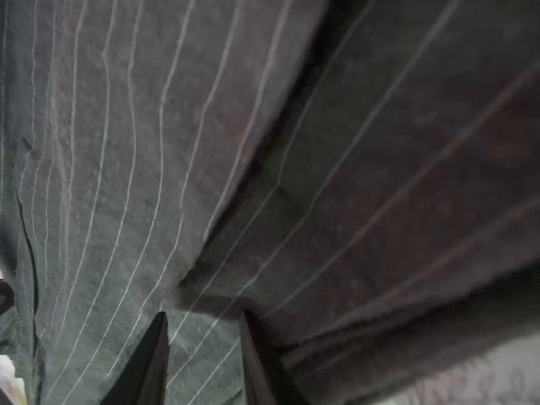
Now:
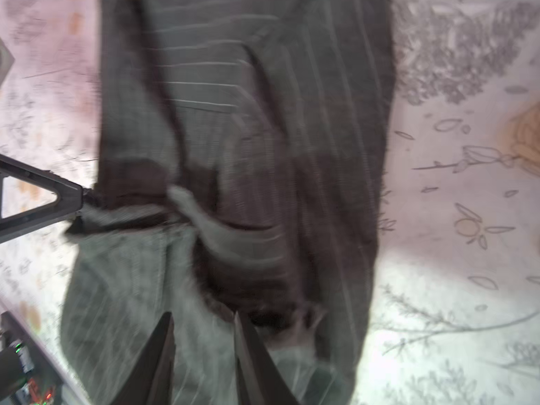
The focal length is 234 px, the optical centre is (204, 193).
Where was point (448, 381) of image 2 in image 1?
out of view
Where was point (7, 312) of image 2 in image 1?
out of view
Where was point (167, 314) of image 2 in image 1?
on the gripper
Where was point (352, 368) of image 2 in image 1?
out of view
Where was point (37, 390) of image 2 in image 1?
out of view
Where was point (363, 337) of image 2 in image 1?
out of view
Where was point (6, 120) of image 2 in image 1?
out of view
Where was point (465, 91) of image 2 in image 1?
out of view
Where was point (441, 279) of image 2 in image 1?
out of view
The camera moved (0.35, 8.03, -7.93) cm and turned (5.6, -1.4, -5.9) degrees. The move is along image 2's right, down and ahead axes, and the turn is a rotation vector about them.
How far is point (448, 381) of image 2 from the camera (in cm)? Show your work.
In image 1: out of view, so can't triangulate
Depth: about 11.4 cm
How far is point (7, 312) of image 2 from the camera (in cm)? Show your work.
In image 1: out of view, so can't triangulate
Depth: about 43.4 cm
